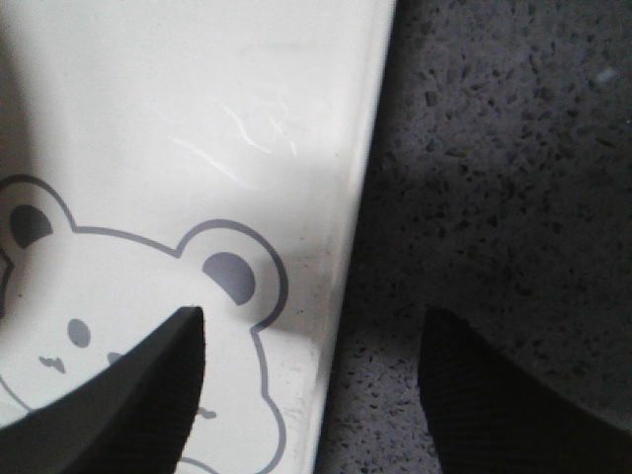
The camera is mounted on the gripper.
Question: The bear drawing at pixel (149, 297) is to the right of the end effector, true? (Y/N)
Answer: N.

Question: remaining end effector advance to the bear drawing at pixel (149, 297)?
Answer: Around 3.5 centimetres.

